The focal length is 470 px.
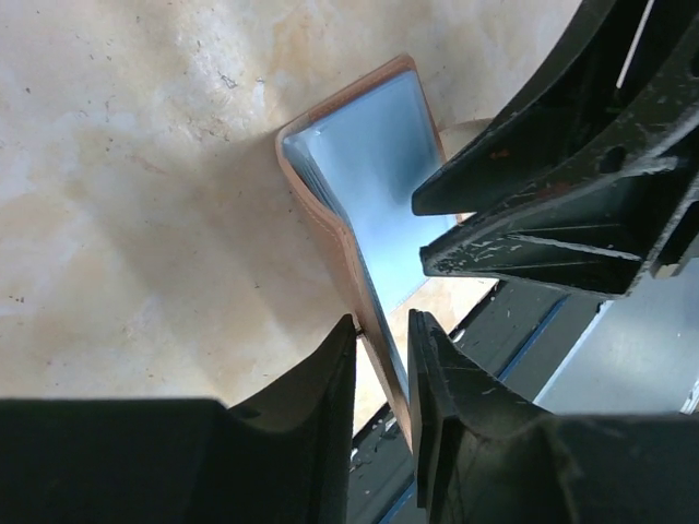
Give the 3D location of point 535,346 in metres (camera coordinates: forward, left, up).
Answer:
(0.335, -0.137, -0.062)

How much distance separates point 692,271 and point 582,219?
1.650ft

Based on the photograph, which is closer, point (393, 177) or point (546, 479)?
point (546, 479)

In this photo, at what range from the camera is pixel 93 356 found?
0.527 feet

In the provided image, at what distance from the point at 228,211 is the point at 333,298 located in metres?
0.064

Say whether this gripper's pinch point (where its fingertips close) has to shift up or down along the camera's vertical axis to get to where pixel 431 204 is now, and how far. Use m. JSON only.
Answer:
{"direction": "up", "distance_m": 0.045}

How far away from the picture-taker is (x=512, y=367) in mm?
321

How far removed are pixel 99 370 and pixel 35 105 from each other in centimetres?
8.4

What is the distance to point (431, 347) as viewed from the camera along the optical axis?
0.115 meters

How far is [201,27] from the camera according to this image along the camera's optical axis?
0.154m

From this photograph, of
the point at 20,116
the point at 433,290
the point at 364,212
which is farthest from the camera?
the point at 433,290

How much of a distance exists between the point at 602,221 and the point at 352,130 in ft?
0.332

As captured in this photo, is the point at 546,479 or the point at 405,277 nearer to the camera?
the point at 546,479

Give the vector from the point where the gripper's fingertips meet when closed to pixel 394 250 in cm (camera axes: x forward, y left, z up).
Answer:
(7.1, -0.9, 2.5)

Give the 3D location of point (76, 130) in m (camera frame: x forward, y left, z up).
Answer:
(0.142, 0.078, 0.038)

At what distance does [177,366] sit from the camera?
0.179 m

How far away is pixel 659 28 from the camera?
0.142m

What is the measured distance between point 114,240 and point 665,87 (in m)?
0.169

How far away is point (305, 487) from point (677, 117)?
0.126 m

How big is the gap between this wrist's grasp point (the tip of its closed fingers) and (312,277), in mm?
65

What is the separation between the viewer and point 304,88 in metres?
0.181

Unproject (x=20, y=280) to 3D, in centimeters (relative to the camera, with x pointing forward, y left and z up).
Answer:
(14.3, 9.5, -0.5)

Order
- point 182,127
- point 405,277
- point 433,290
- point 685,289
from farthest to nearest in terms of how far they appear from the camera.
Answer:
point 685,289 → point 433,290 → point 405,277 → point 182,127

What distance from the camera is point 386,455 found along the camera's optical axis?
10.46 inches

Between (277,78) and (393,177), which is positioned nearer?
(277,78)

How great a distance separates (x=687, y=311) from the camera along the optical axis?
1.860 feet

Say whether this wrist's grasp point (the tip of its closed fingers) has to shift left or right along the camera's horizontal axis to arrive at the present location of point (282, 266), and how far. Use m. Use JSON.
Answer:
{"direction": "left", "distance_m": 0.040}
